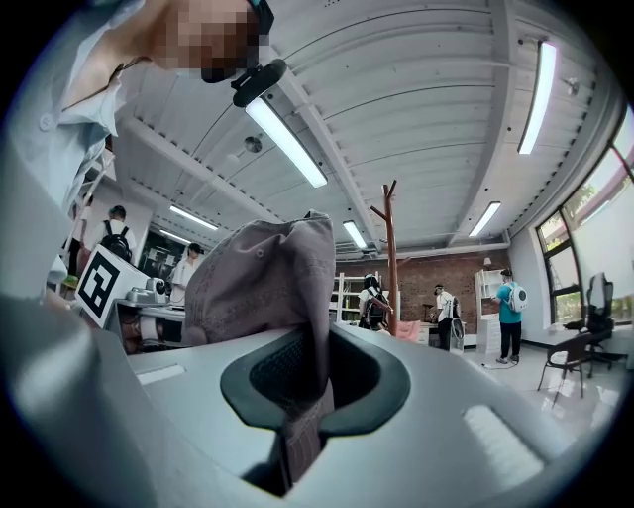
(1) Report the depth value at the fabric at (267,283). Use metres.
Solution: 0.11 m.
(2) Tell me the distance between the camera and the coat rack at (391,259). Use metres.
Solution: 0.56 m.
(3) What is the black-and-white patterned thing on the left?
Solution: It is a white panel with a black square marker printed on it.
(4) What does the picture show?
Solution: A wide-angle gripper view shows a greyish cap held between dark jaws in a bright room with a brick wall, large windows and several people in the background.
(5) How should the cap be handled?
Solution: Grip the soft fabric gently and keep it steady so it doesn't slip or get crushed.
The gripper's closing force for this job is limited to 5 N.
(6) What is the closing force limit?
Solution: The closing force limit is 5 N.
